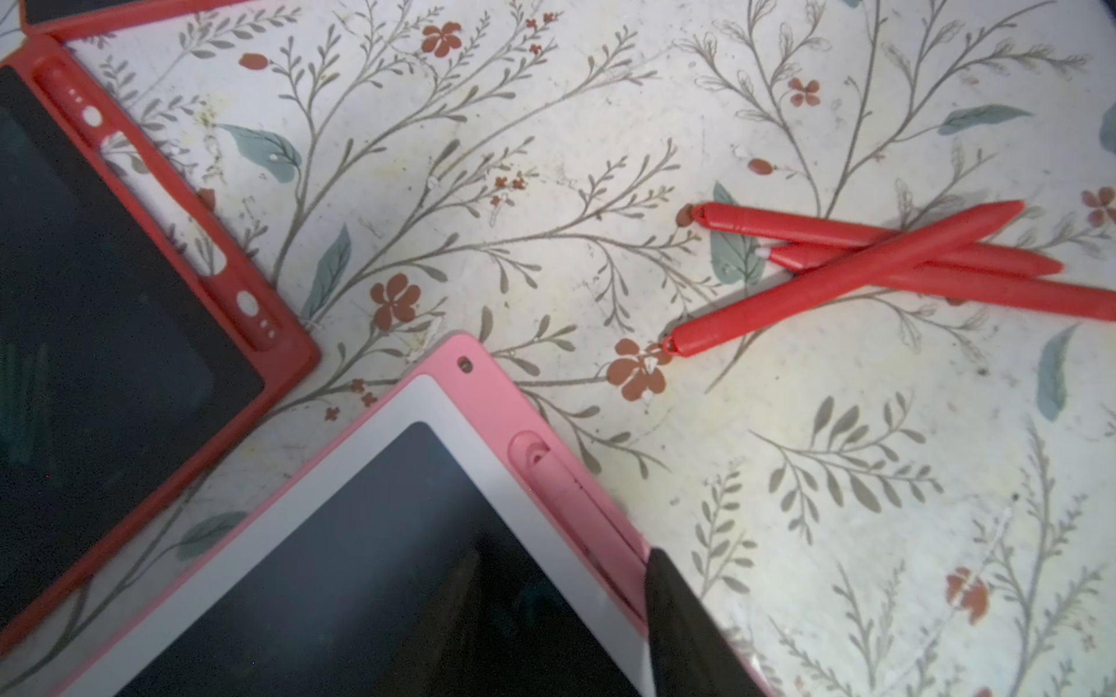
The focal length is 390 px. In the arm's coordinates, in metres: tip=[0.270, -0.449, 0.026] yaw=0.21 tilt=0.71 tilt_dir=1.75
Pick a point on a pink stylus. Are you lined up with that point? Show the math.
Pink stylus: pixel (565, 484)
Where the gripper would land if lowered vertically: (557, 563)
Offset right in the image: about 0.002 m
Offset up in the image: about 0.018 m
Image right, in the arm's axes = (cos(yaw), sin(yaw)) = (cos(0.21), sin(0.21)) = (0.978, 0.208)
Image up, in the arm's axes = (-sin(yaw), cos(yaw)) = (-0.208, 0.978)
Move = offset right * image right + offset up * image up = 0.002 * (0.978, 0.208) + 0.018 * (-0.208, 0.978) = (-0.002, 0.018) m
New position = tip + move = (0.270, -0.449) + (-0.002, 0.018) = (0.268, -0.431) m
Distance to move = sqrt((-0.002)^2 + 0.018^2) = 0.018 m
Lined up (within 0.02 m)? 0.018 < 0.02, so yes
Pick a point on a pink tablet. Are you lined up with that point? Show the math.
Pink tablet: pixel (477, 369)
Where the gripper would land if lowered vertically: (557, 563)
Offset right in the image: about -0.023 m
Offset up in the image: about 0.047 m
Image right, in the arm's axes = (cos(yaw), sin(yaw)) = (cos(0.21), sin(0.21)) = (0.978, 0.208)
Image up, in the arm's axes = (-sin(yaw), cos(yaw)) = (-0.208, 0.978)
Move = offset right * image right + offset up * image up = -0.023 * (0.978, 0.208) + 0.047 * (-0.208, 0.978) = (-0.032, 0.041) m
New position = tip + move = (0.270, -0.449) + (-0.032, 0.041) = (0.238, -0.408) m
Distance to move = sqrt((-0.032)^2 + 0.041^2) = 0.052 m
Lined up (within 0.02 m)? 0.052 >= 0.02, so no
